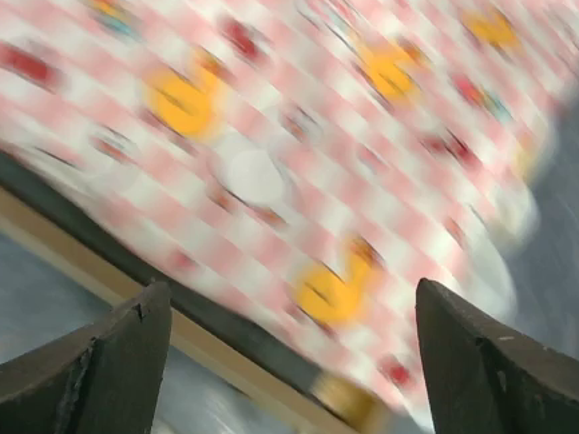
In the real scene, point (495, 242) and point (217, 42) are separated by 0.22 meters, point to point.
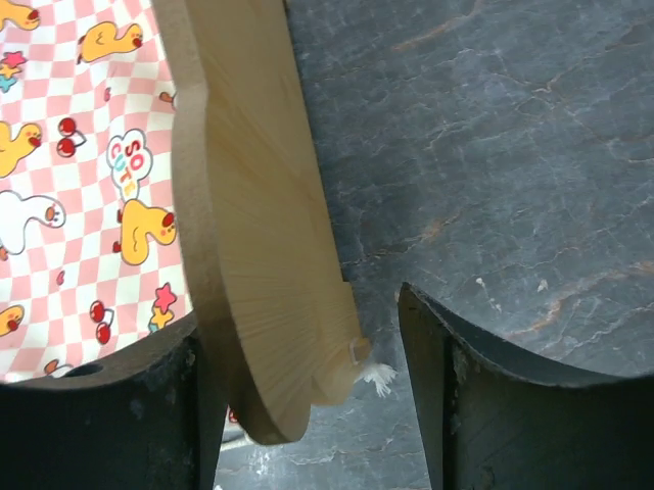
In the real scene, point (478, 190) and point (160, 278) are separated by 0.25 meters, point to point.
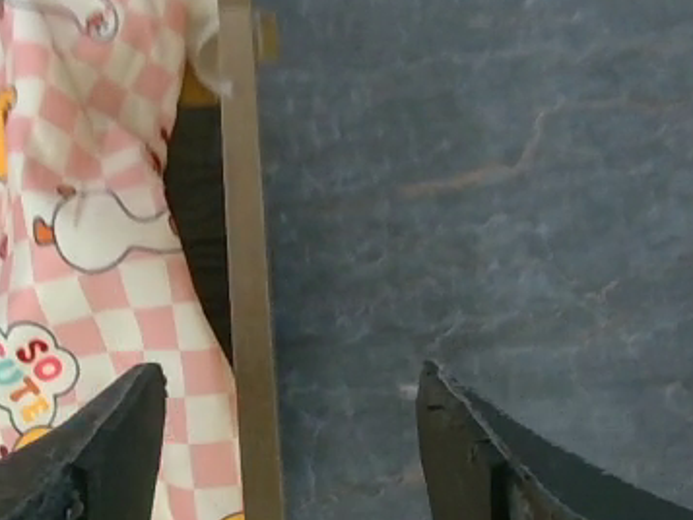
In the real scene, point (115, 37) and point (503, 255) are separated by 0.26 meters, point to point.
